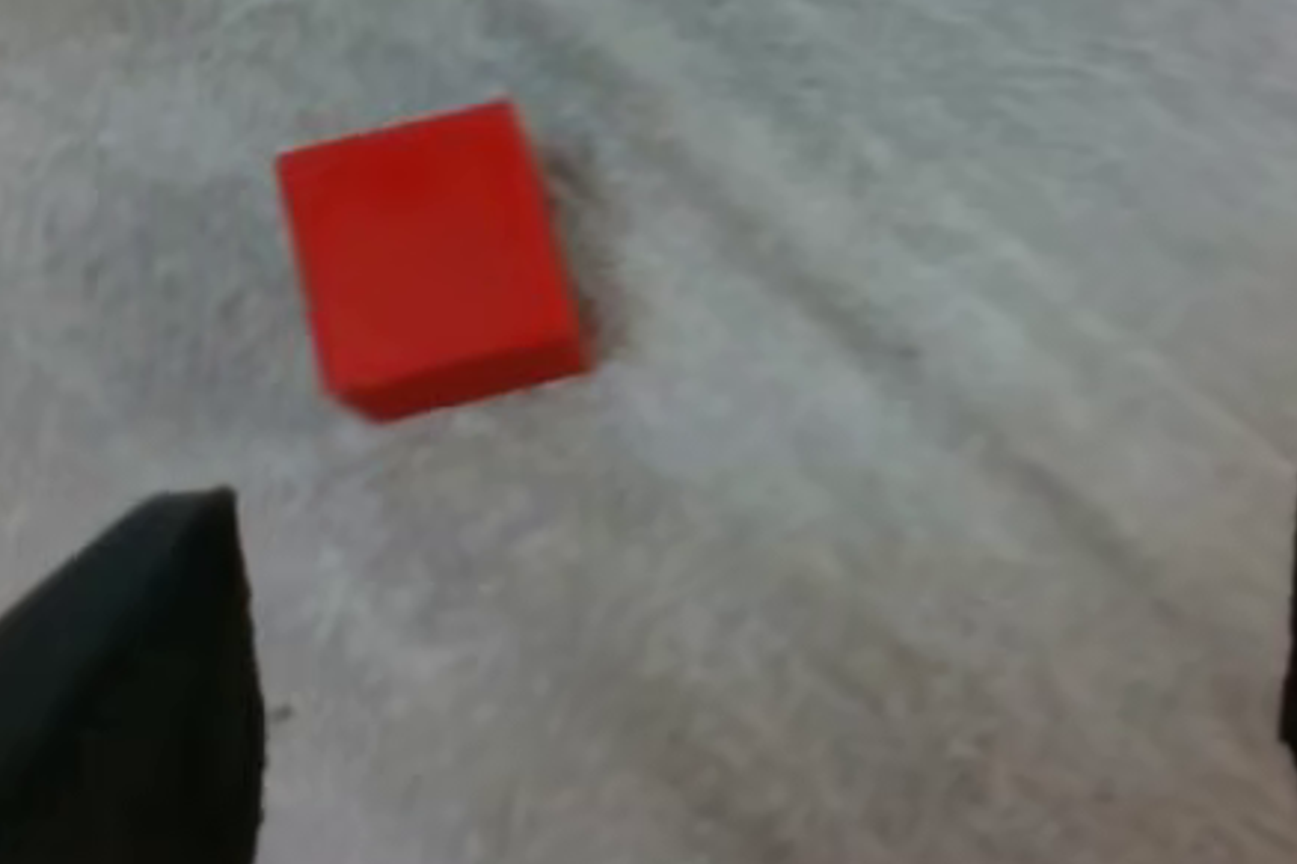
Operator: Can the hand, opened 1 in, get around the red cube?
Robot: No
